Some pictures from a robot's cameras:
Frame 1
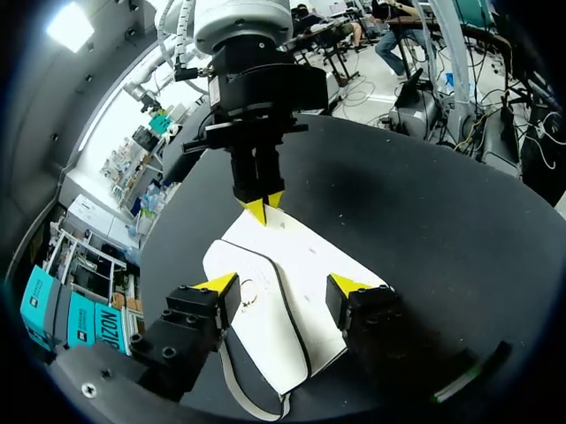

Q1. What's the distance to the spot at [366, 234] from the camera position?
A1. 187 millimeters

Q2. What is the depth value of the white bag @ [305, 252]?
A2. 165 millimeters

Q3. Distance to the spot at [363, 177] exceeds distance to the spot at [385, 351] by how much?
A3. 178 millimeters

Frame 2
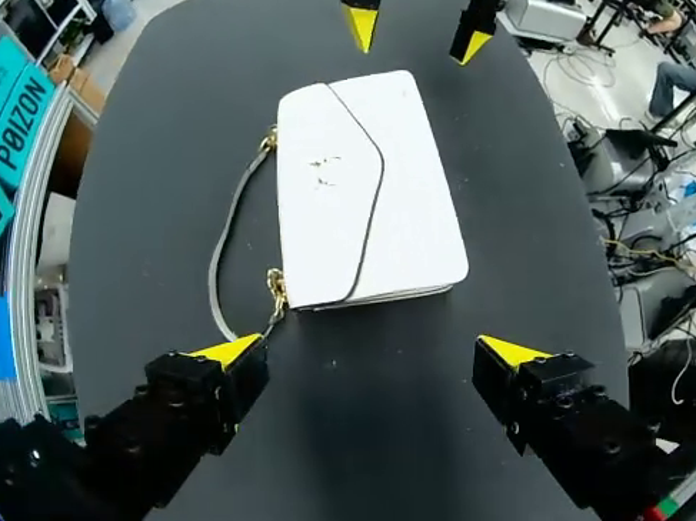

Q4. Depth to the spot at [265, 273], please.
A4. 278 millimeters

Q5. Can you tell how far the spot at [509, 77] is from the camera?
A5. 302 millimeters

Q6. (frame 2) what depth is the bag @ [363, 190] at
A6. 227 millimeters

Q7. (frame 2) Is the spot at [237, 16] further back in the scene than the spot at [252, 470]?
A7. yep

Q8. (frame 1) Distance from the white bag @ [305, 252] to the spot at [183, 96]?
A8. 4916 millimeters

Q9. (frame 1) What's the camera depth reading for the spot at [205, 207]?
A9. 414 millimeters

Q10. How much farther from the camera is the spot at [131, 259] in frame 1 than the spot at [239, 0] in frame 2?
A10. 2248 millimeters

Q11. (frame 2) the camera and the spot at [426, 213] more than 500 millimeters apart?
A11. nope

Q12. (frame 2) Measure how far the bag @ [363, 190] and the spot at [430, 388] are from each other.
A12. 179 millimeters

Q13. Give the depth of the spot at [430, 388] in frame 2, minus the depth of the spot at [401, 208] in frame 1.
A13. 67 millimeters

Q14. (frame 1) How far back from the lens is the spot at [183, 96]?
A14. 3431 millimeters

